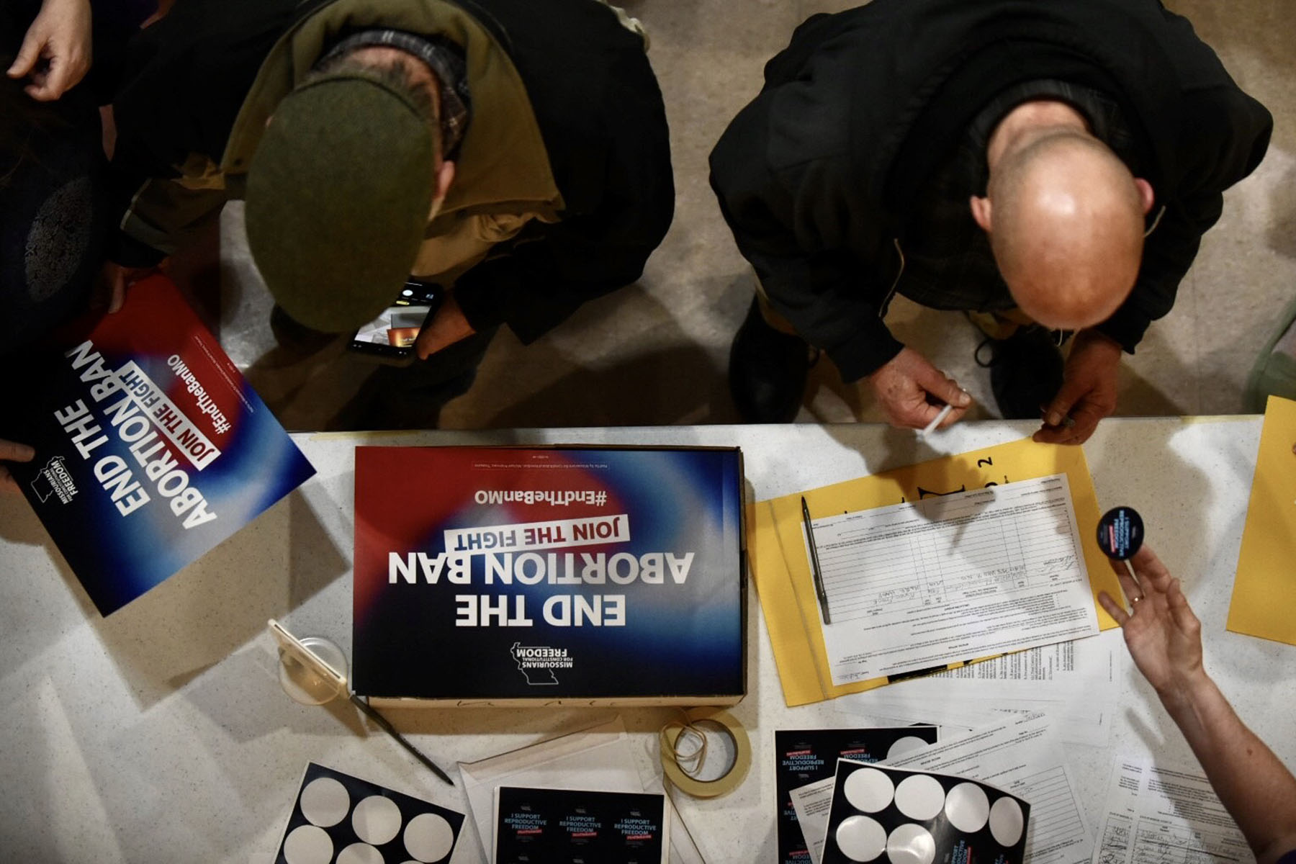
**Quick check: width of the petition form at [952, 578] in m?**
0.18 m.

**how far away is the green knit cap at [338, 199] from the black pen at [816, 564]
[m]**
0.65 m.

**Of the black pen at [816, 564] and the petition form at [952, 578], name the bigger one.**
The petition form.

